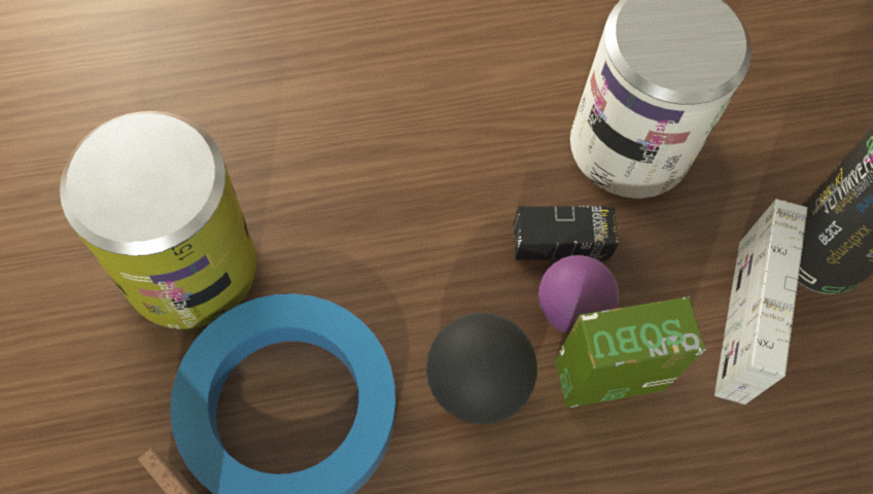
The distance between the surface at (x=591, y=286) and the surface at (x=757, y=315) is 8.3 cm.
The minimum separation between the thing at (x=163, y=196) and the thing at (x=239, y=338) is 0.6 cm.
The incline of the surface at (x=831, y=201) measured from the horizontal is 90°.
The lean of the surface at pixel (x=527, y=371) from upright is 37°.
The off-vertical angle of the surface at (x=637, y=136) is 0°.
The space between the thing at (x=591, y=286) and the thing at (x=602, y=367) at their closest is 0.7 cm.
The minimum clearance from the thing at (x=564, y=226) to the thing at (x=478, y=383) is 4.8 cm.
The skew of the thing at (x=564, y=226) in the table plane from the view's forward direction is 84°.
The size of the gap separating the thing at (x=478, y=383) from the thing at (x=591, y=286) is 1.9 cm.
